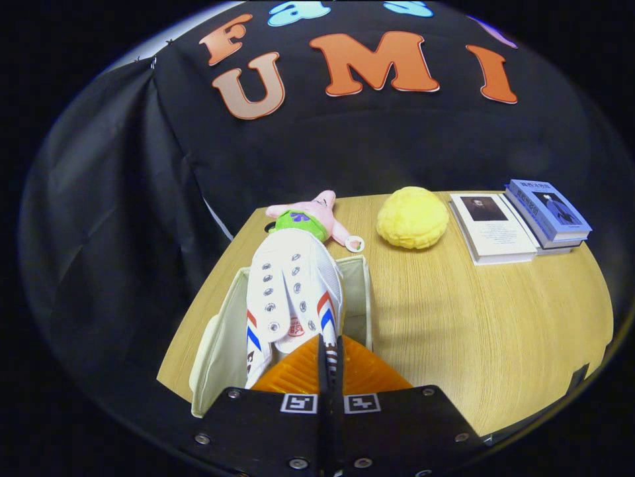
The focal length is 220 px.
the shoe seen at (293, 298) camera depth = 15.4cm
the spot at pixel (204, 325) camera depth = 46.5cm
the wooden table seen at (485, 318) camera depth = 26.9cm
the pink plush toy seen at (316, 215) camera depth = 49.8cm
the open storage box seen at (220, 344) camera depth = 22.7cm
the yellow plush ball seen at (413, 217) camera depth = 40.5cm
